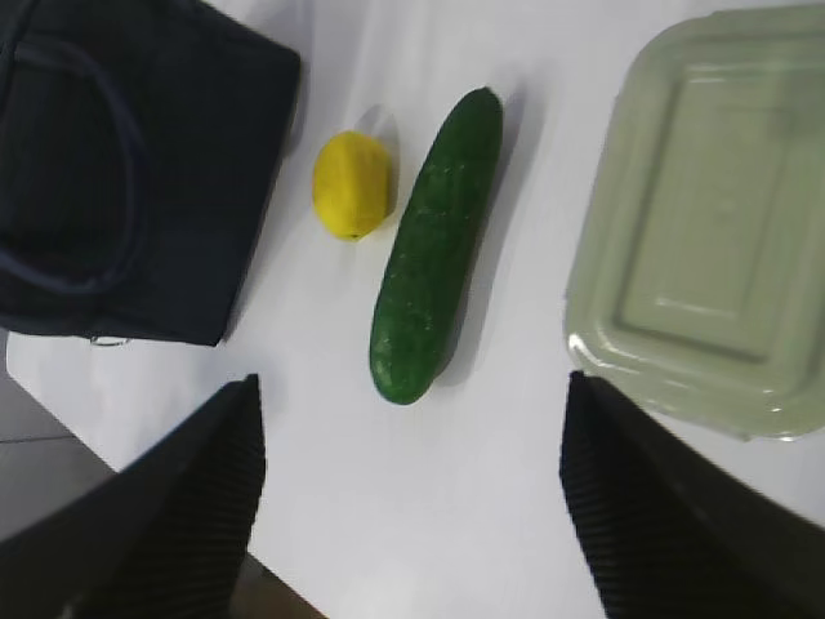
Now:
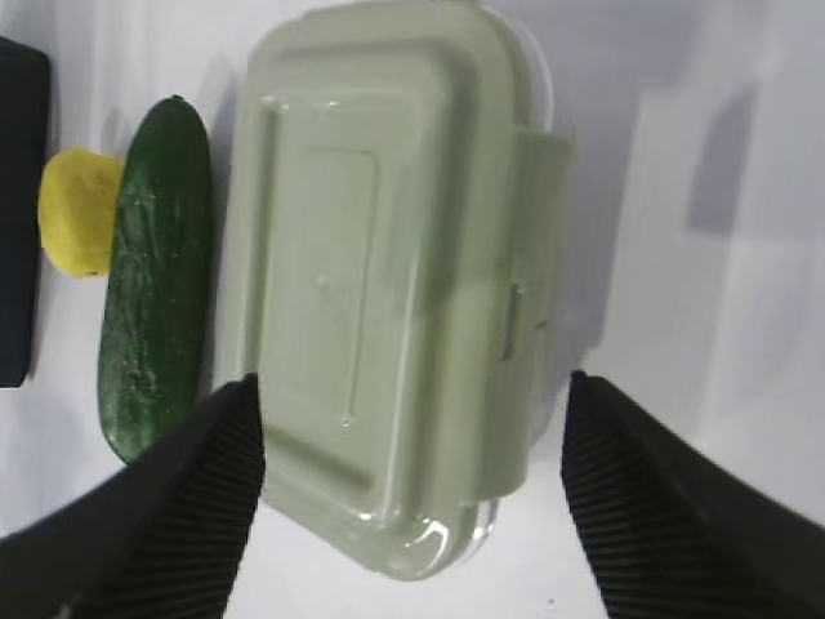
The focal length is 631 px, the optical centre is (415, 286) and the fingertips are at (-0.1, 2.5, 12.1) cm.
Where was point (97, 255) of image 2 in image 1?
[364, 220]
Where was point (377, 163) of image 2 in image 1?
[792, 118]
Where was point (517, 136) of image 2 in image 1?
out of view
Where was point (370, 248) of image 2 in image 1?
[783, 183]
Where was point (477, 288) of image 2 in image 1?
out of view
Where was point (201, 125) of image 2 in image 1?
[502, 114]
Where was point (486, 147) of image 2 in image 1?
out of view
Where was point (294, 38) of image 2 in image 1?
[713, 29]
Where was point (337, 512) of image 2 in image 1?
[713, 386]
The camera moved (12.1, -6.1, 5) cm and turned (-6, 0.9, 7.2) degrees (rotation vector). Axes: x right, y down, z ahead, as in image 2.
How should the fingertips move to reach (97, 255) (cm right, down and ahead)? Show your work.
In image 1: (364, 220)
Lens distortion: small
With the camera's turn undone = (364, 220) rotated by (6, -0.9, -7.2) degrees = (341, 160)
Disparity in x = 341 - 97 = 244 px
Pixels from centre = 341 - 415 = -74 px
Depth = (focal length * move right - pixels from centre * move ahead) / disparity = (631 * 12.1 - (-74) * 5) / 244 = (7635.1 - (-370)) / 244 = 8005.1 / 244 = 32.8 cm
Right of the camera = (x - centre x) * depth / focal length = (97 - 415) * 32.8 / 631 = -16.5 cm
Down from the camera = (y - centre y) * depth / focal length = (255 - 286) * 32.8 / 631 = -1.6 cm
From the fingertips = (right, down, depth) - fingertips = (-16.5, -1.6, 32.8) - (-0.1, 2.5, 12.1) = (-16.4, -4.1, 20.7) cm
Would the fingertips close on that exact spot? no
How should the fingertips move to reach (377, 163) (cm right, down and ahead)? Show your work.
In image 1: (792, 118)
Lens distortion: small
With the camera's turn undone = (792, 118) rotated by (6, -0.9, -7.2) degrees = (764, 0)
Disparity in x = 764 - 377 = 387 px
Pixels from centre = 764 - 415 = 349 px
Depth = (focal length * move right - pixels from centre * move ahead) / disparity = (631 * 12.1 - 349 * 5) / 387 = (7635.1 - 1745) / 387 = 5890.1 / 387 = 15.2 cm
Right of the camera = (x - centre x) * depth / focal length = (377 - 415) * 15.2 / 631 = -0.9 cm
Down from the camera = (y - centre y) * depth / focal length = (163 - 286) * 15.2 / 631 = -3.0 cm
From the fingertips = (right, down, depth) - fingertips = (-0.9, -3.0, 15.2) - (-0.1, 2.5, 12.1) = (-0.8, -5.5, 3.1) cm
Would the fingertips close on that exact spot? no
